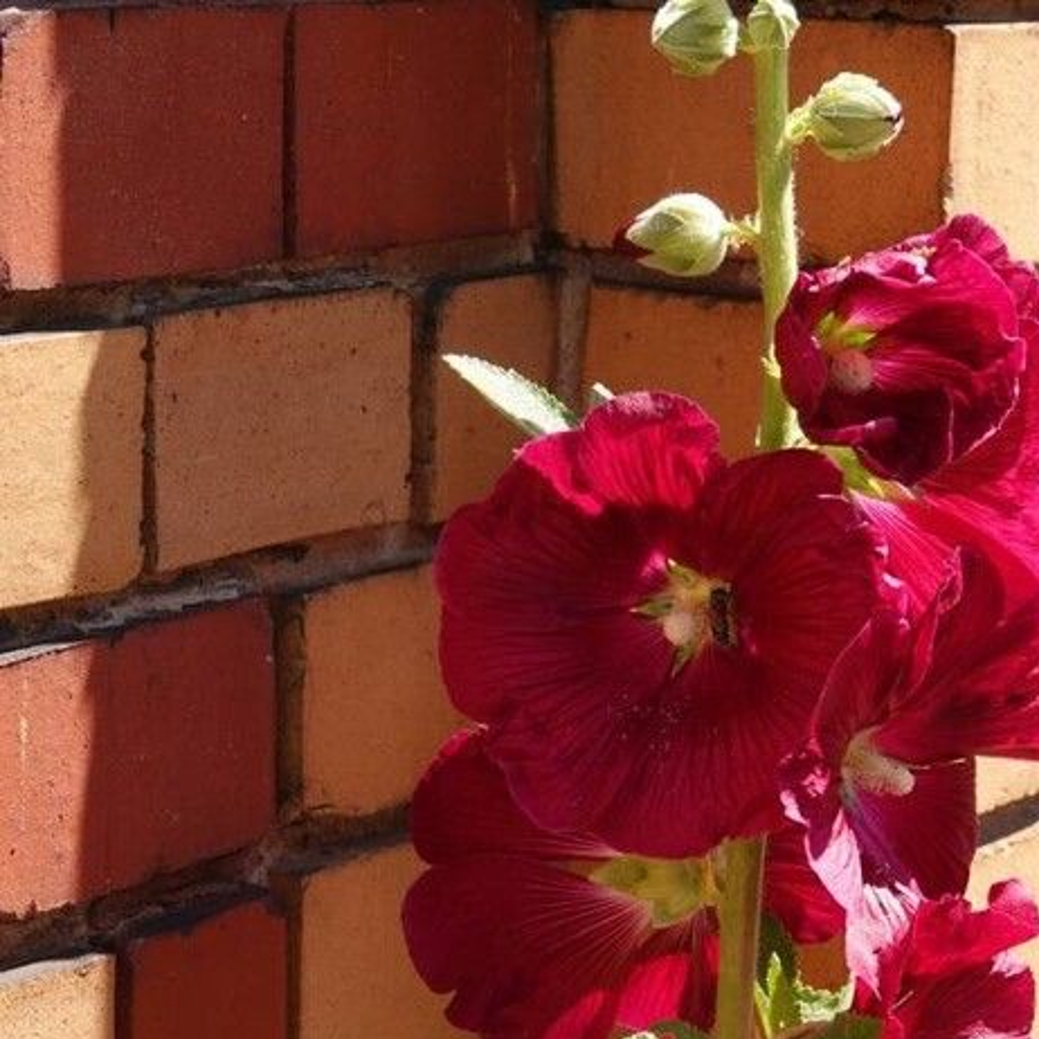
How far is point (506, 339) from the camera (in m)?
1.72
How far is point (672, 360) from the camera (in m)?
1.73
